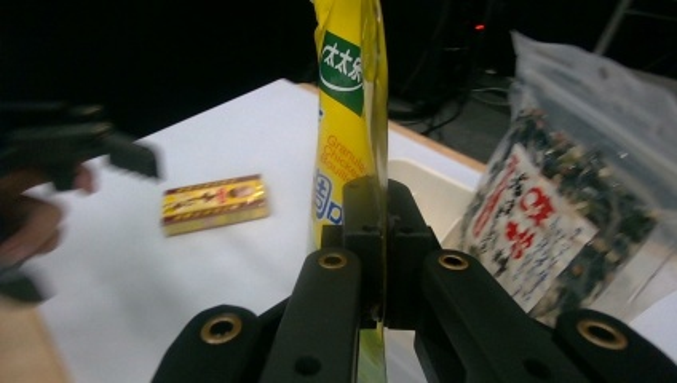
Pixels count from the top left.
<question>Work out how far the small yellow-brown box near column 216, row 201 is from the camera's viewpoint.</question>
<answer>0.419 m</answer>
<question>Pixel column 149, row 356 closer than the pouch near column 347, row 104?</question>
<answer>no</answer>
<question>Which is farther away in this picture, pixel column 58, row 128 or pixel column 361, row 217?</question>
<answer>pixel column 58, row 128</answer>
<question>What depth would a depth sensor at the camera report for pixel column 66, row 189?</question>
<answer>0.218 m</answer>
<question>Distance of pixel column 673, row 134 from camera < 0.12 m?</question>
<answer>no</answer>
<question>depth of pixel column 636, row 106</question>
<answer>0.166 m</answer>
